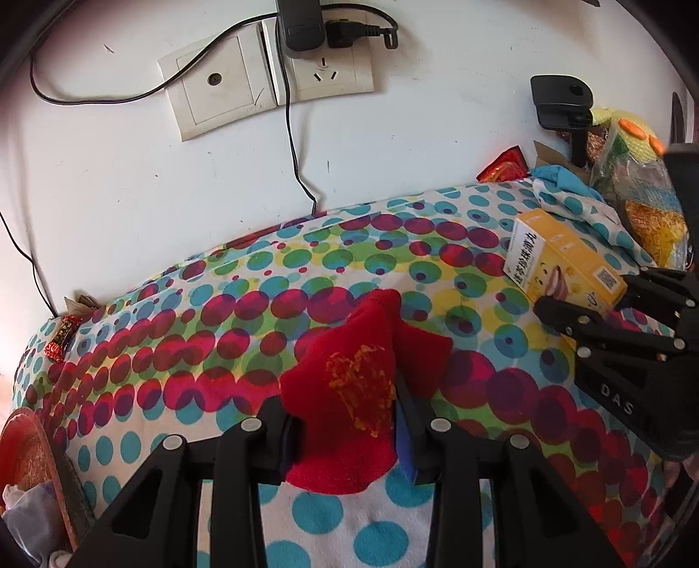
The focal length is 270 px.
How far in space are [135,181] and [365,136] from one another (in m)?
0.22

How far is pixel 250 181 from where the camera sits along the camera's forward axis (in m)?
0.21

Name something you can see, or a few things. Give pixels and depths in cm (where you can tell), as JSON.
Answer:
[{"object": "yellow box", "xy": [559, 262], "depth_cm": 11.8}, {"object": "polka-dot tablecloth", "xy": [219, 332], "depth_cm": 17.5}, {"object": "small red sweet", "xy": [61, 343]}, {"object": "red cloth pouch", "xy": [350, 393], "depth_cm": 8.4}]

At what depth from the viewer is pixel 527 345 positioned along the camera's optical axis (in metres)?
0.14

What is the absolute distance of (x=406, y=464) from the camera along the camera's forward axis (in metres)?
0.07

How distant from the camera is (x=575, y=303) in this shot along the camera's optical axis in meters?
0.11

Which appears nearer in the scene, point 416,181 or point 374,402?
point 374,402

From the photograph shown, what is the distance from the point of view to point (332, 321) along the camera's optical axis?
0.559ft

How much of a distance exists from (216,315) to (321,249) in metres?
0.10

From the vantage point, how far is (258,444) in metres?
0.07

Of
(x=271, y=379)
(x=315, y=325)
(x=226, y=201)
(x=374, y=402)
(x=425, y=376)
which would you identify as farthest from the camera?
(x=226, y=201)

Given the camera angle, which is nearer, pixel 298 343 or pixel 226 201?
pixel 298 343

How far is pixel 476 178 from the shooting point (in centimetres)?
27.8

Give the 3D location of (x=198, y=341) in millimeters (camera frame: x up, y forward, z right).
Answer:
(-29, 173, -106)

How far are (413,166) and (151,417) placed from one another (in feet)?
1.05

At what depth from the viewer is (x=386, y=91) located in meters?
0.18

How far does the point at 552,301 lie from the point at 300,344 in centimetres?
16.0

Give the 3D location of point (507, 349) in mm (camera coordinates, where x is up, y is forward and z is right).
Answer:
(-28, 138, 97)
